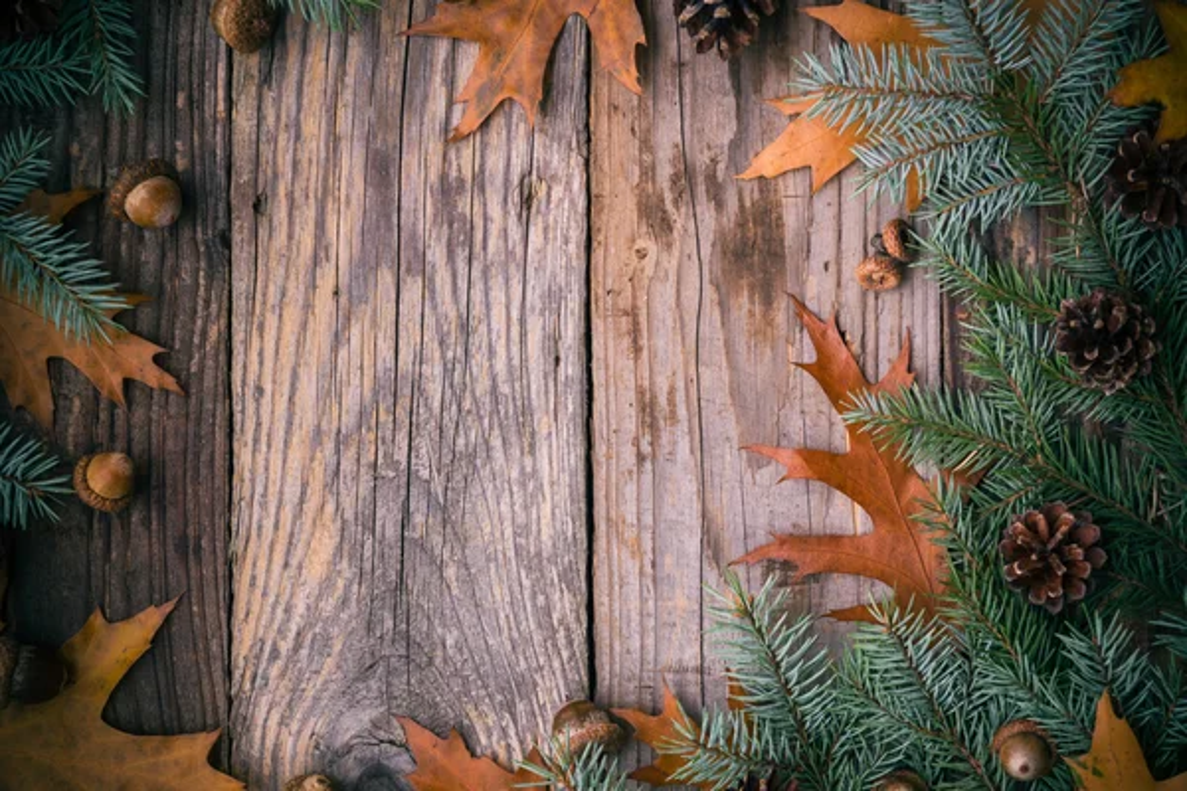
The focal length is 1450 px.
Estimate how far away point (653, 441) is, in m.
0.49
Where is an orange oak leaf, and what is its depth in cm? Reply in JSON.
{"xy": [859, 483], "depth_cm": 47.0}
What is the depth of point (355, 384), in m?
0.49
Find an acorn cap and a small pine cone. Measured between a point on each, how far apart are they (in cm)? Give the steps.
Acorn cap: at (586, 728), depth ~ 47.1 cm
Small pine cone: at (1051, 554), depth ~ 43.3 cm
Difference in the image plane ~ 15.2 cm
Depth difference = 47.1 - 43.3 = 3.8 cm
Straight-line distance = sqrt(difference in the image plane**2 + depth difference**2) = sqrt(15.2**2 + 3.8**2) = 15.7 cm
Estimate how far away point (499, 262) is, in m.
0.49
